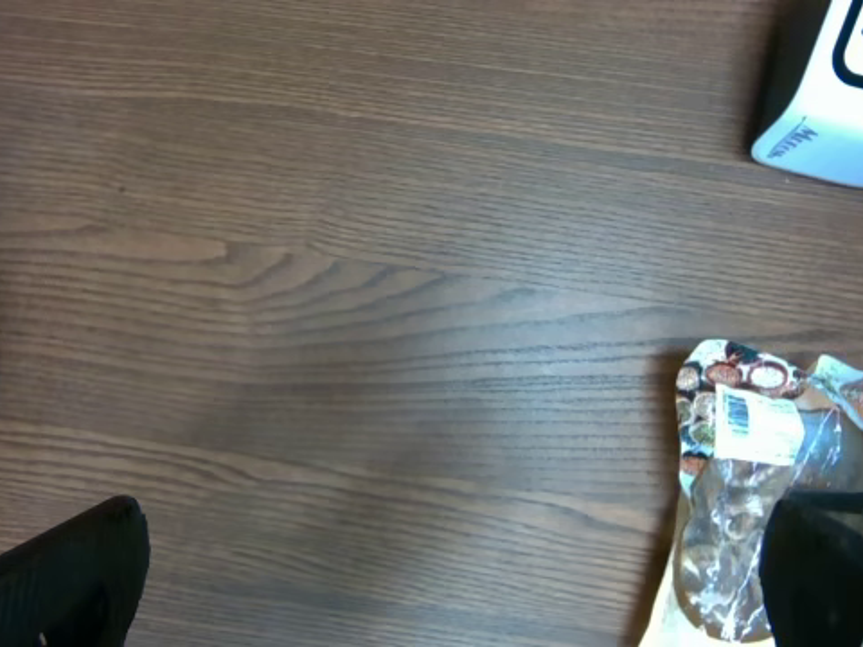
Horizontally speaking, is the packet right of the tool tip?
Yes

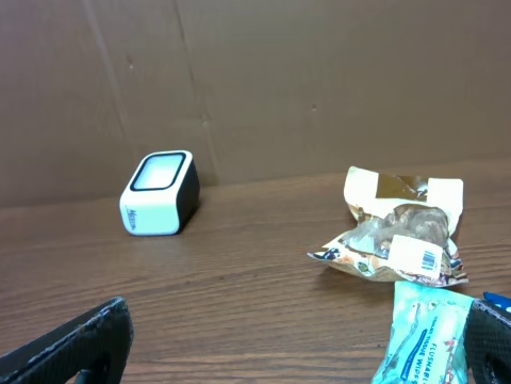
Horizontally speaking, is the teal packet right of the tool tip?
Yes

